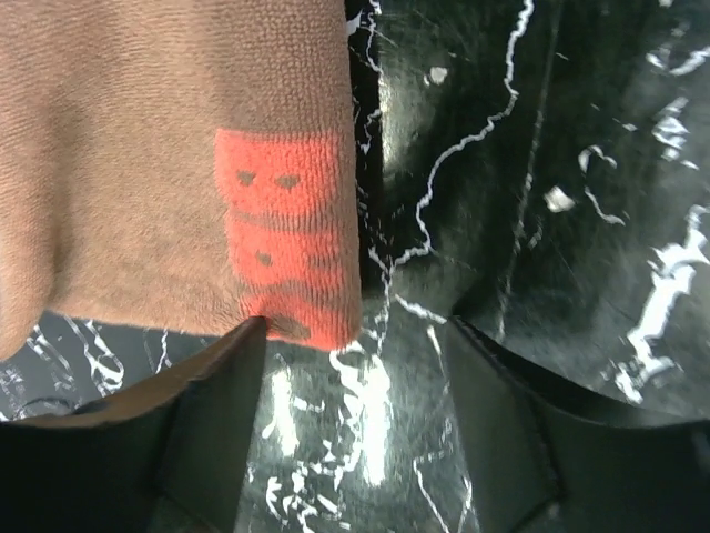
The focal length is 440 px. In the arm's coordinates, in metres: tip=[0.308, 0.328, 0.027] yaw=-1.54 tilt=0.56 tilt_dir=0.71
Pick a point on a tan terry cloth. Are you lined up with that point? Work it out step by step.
Tan terry cloth: at (179, 144)
Where the gripper would land: (354, 327)
Offset right in the picture: about -0.056 m
Offset up in the picture: about 0.060 m
Picture right, in the arm's axes = (cos(yaw), sin(yaw)) = (cos(-1.54), sin(-1.54)) = (0.031, -1.000)
Picture up, in the arm's axes = (-sin(yaw), cos(yaw)) = (1.000, 0.031)
Move = offset right * picture right + offset up * picture up = -0.056 * (0.031, -1.000) + 0.060 * (1.000, 0.031) = (0.058, 0.058) m
Target = tip + move = (0.308, 0.328) + (0.058, 0.058) = (0.366, 0.386) m
Length of the move = sqrt(0.058^2 + 0.058^2) = 0.082 m
Lined up (within 0.02 m)? 0.082 >= 0.02, so no
